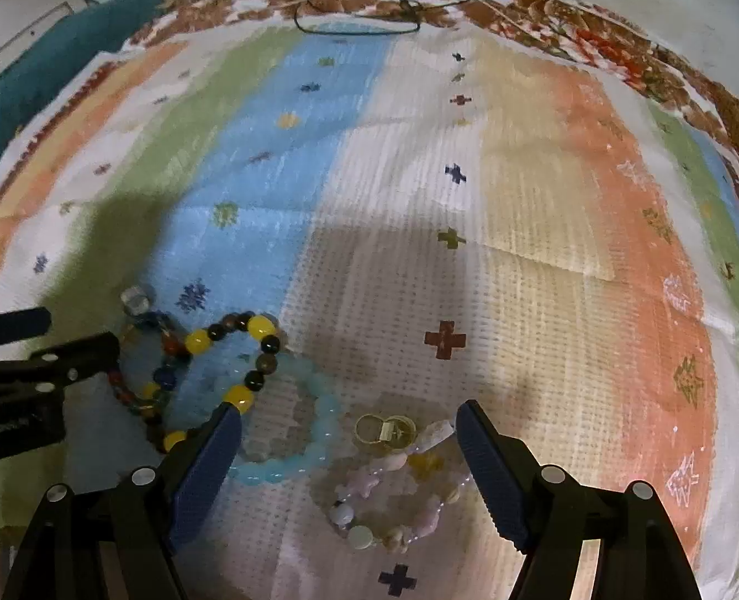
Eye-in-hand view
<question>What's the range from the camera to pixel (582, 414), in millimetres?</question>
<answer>144 millimetres.</answer>
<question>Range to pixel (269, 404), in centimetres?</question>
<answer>14.9 centimetres.</answer>
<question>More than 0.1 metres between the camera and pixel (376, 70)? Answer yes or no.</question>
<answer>Yes.</answer>
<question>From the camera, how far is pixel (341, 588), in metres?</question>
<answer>0.109 metres.</answer>
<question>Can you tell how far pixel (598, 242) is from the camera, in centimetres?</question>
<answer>19.3 centimetres.</answer>
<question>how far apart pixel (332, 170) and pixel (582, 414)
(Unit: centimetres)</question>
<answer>20.9 centimetres.</answer>
